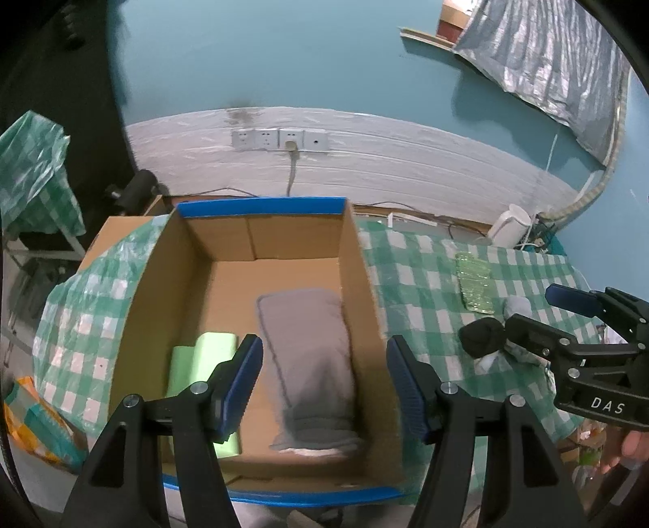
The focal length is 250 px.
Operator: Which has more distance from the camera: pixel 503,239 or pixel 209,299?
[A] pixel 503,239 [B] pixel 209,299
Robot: A
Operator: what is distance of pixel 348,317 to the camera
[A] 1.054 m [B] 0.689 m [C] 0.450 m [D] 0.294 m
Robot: D
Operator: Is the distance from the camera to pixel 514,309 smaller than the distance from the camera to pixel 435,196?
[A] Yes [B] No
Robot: A
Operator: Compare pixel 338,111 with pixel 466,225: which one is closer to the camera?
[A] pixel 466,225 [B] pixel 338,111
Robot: B
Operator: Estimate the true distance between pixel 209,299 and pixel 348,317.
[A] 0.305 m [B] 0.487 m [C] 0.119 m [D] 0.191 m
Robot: D
